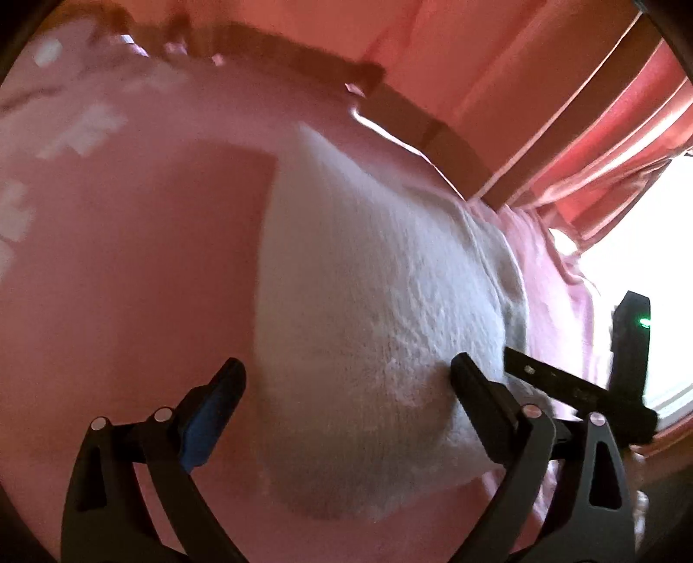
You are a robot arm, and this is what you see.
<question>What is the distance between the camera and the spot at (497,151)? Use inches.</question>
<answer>13 inches</answer>
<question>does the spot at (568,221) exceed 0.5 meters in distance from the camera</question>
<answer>yes</answer>
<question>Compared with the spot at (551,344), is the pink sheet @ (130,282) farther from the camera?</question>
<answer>no</answer>
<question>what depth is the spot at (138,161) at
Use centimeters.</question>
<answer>16 centimeters</answer>
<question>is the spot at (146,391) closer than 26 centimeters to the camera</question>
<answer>yes</answer>
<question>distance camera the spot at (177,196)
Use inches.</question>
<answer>7 inches</answer>
